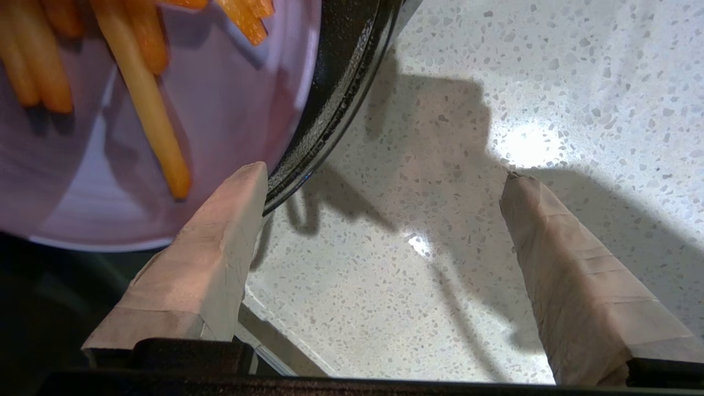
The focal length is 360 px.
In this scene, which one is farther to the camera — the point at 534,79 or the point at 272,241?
the point at 272,241

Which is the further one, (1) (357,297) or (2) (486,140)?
(1) (357,297)

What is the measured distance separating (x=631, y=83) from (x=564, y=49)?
0.113 ft

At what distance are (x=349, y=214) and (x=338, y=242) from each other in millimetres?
22

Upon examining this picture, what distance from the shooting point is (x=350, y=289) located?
9.21 inches

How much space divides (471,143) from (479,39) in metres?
0.050

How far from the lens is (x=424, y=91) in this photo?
18.0 centimetres

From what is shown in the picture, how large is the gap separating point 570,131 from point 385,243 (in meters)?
0.115

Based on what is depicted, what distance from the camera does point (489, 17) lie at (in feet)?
0.532

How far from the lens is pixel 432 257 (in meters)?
0.212

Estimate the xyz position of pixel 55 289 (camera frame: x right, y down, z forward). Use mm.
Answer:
(-178, 53, 211)

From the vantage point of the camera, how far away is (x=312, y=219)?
220 mm

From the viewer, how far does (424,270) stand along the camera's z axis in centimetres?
21.7

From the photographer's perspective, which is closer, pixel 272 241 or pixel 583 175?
pixel 583 175

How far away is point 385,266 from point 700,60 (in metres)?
0.179

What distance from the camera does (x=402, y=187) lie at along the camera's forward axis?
7.93 inches

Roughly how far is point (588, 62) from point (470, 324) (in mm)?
158

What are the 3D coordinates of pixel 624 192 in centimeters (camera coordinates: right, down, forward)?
(13.7, -0.4, 17.5)

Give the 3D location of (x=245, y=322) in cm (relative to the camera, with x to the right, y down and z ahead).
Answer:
(-8.0, 9.1, 26.4)

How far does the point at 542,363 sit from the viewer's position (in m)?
0.221

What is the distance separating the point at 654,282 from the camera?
0.613 ft
